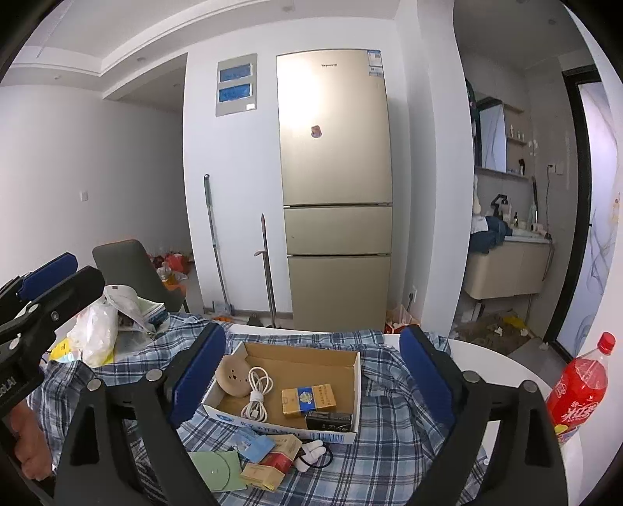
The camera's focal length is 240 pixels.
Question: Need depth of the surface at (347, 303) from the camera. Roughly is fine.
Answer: approximately 4 ft

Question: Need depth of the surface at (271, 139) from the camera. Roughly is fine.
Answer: approximately 5 ft

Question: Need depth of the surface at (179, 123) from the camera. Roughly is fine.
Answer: approximately 10 ft

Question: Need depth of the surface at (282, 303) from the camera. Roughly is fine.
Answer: approximately 6 ft

